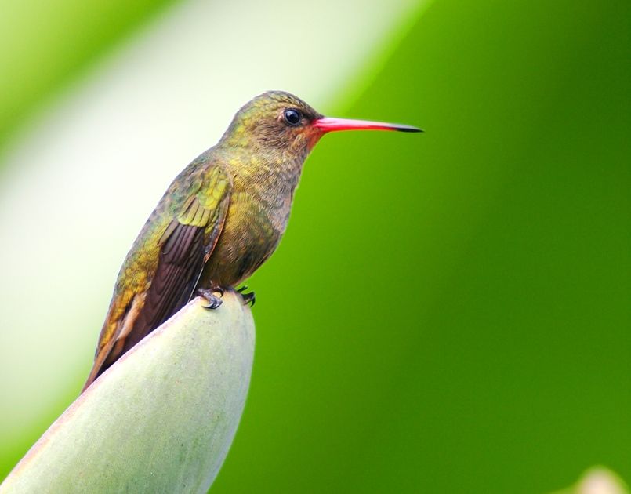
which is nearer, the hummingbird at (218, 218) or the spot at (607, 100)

The spot at (607, 100).

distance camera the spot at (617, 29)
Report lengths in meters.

0.232 m.

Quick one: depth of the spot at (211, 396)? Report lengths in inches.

7.4 in.

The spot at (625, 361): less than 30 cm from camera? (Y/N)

Y.

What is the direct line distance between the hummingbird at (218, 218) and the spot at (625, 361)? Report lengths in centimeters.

8.6 cm.

